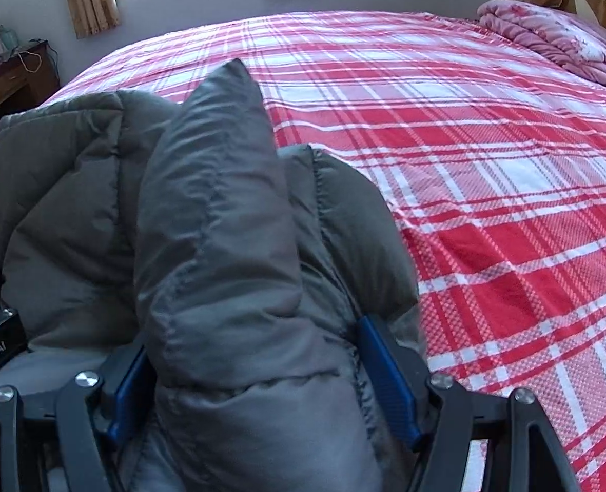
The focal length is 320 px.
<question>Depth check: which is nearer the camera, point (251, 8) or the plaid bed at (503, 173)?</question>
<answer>plaid bed at (503, 173)</answer>
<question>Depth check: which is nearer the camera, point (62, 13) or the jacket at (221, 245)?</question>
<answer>jacket at (221, 245)</answer>
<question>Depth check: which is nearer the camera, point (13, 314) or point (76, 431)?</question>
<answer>point (76, 431)</answer>
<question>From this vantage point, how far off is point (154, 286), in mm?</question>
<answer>75</answer>
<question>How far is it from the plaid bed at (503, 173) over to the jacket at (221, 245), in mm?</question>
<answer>232</answer>
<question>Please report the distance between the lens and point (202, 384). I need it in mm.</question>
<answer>65</answer>
